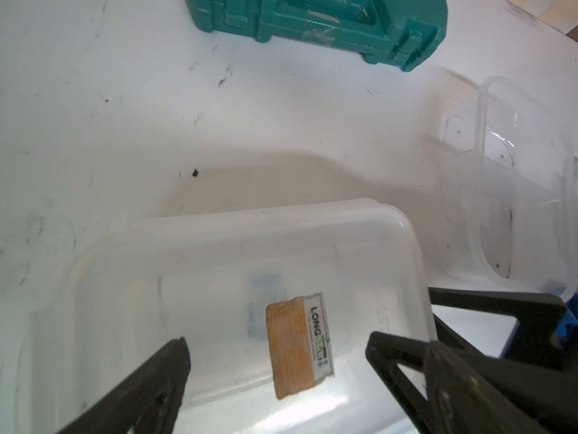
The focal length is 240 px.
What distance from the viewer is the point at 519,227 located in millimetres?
280

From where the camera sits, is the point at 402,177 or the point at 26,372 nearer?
the point at 26,372

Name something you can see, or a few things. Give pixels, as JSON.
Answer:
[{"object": "orange-and-white label", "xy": [298, 347]}]

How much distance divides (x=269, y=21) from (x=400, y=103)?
0.509 feet

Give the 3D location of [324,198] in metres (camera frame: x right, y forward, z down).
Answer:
(0.033, 0.216, -0.016)

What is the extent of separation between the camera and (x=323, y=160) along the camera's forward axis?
0.222m

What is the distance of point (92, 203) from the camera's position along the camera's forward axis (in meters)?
0.172

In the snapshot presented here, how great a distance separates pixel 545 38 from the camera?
37.1 centimetres

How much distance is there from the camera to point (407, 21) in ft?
0.688

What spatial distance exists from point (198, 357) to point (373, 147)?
0.225 metres

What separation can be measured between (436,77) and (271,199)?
0.255 meters

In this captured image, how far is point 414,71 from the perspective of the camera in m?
0.273

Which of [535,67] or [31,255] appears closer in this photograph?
[31,255]

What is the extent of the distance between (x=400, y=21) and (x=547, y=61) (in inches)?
14.20

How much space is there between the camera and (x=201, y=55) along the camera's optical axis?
0.209 metres

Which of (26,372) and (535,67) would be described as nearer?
(26,372)

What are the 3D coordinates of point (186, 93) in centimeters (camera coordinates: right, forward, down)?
(-8.2, 20.0, -9.3)

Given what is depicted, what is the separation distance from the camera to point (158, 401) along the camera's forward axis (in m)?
0.082
